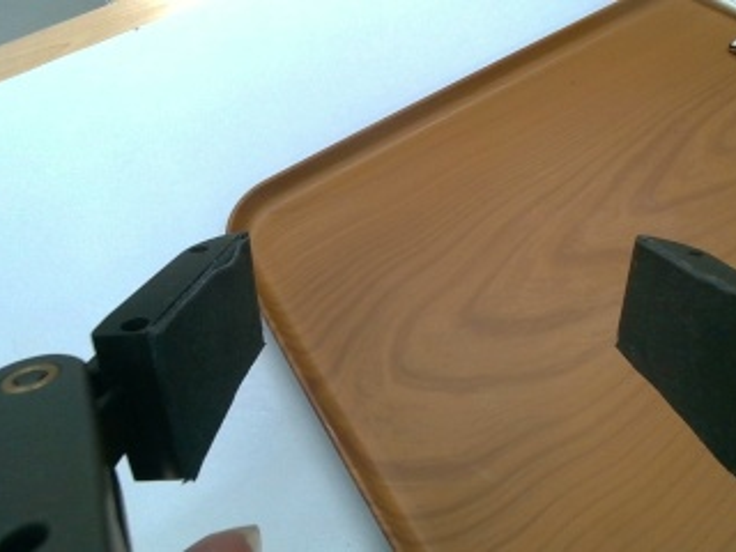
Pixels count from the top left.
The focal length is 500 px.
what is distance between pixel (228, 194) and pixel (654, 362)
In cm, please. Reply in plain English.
Measured point to point, pixel (228, 194) and pixel (654, 362) are 24.4 cm apart.
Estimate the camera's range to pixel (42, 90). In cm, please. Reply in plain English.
Measured from the camera, pixel (42, 90) is 36.7 cm away.
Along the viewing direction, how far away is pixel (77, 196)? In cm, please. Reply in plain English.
The estimated depth of pixel (77, 196) from the camera is 30.4 cm.
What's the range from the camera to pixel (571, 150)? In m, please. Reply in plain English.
The range from the camera to pixel (571, 150) is 0.263 m.
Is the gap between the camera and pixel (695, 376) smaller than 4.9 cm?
No.
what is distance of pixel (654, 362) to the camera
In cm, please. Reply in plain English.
Pixel (654, 362) appears at a camera distance of 9.4 cm.
